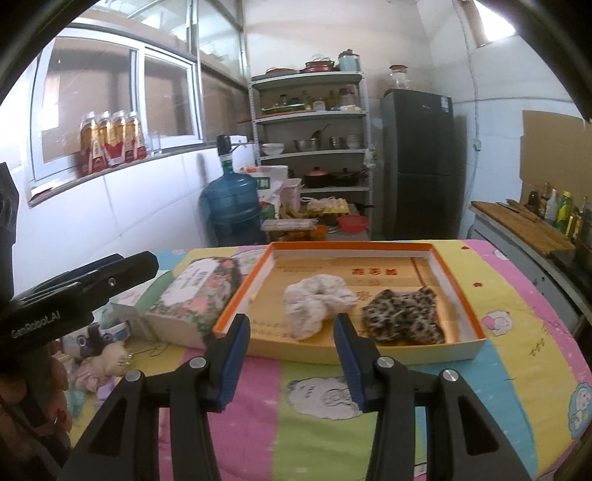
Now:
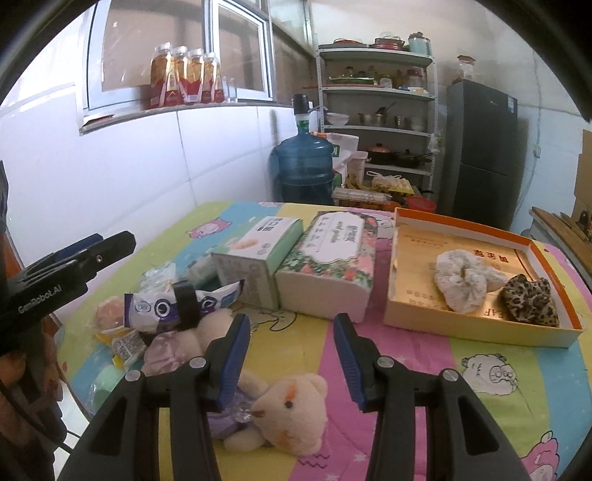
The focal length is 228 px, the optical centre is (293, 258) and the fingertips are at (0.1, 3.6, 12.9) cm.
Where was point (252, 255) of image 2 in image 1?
[128, 303]
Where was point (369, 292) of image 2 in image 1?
[195, 325]
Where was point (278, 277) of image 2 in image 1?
[145, 317]
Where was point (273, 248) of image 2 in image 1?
[141, 297]
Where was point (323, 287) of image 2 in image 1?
[168, 323]
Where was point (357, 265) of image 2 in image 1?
[190, 305]
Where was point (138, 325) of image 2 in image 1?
[69, 353]
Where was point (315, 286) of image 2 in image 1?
[164, 323]
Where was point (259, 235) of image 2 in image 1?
[138, 287]
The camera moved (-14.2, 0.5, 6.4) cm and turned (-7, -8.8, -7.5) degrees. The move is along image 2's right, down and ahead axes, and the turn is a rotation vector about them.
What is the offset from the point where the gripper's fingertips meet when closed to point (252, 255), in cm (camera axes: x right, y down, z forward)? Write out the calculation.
Same point in image 1: (128, 303)
Lens distortion: too large to triangulate
Depth by eye ≈ 20.3 cm
Right of the camera = (x − centre x) × depth / focal length = (252 − 293) × 20.3 / 228 = -3.7 cm
Down from the camera = (y − centre y) × depth / focal length = (255 − 258) × 20.3 / 228 = -0.3 cm
From the fingertips = (right, down, depth) − fingertips = (-3.7, -0.3, 20.3) − (0.1, 3.6, 12.9) = (-3.8, -3.9, 7.4) cm
Between the fingers? no
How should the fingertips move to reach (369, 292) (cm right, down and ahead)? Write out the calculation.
Same point in image 1: (195, 325)
Lens distortion: too large to triangulate
Depth by eye ≈ 18.1 cm
Right of the camera ≈ 6.4 cm
Down from the camera ≈ 2.8 cm
From the fingertips = (right, down, depth) − fingertips = (6.4, 2.8, 18.1) − (0.1, 3.6, 12.9) = (6.3, -0.8, 5.2) cm
Between the fingers? no
